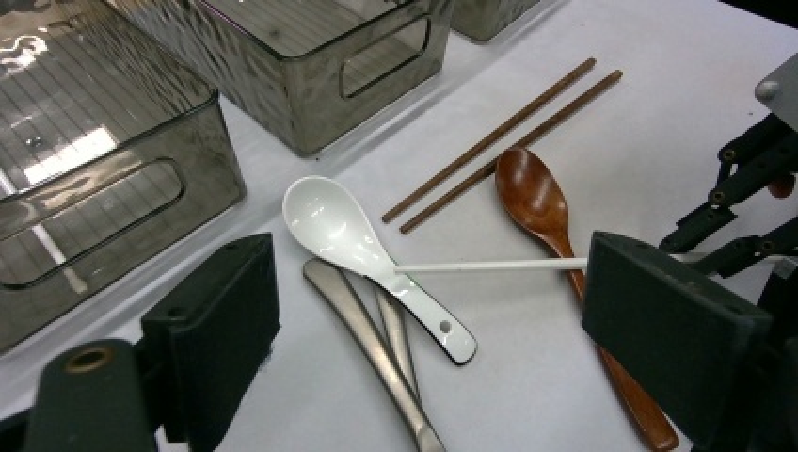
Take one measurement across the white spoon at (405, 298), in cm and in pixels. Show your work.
True span ≈ 13.5 cm
Edges: (292, 185), (468, 361)
Apparent span = √((468 − 292)² + (361 − 185)²) = 249 px
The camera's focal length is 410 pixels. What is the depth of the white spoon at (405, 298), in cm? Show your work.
Distance from the camera = focal length × true span ÷ apparent span = 410 × 13.5 ÷ 249 = 22.2 cm
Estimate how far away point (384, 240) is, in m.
0.246
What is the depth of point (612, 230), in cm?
26.2
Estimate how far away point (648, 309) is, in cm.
7.7
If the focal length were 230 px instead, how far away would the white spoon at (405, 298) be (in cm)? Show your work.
Distance from the camera = focal length × true span ÷ apparent span = 230 × 13.5 ÷ 249 = 12.5 cm
